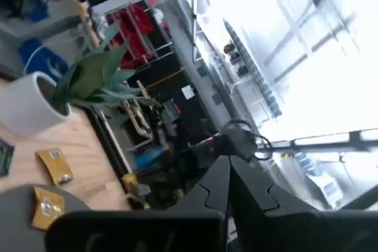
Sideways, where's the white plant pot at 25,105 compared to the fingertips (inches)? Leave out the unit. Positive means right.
-12.0
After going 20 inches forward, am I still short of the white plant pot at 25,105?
no
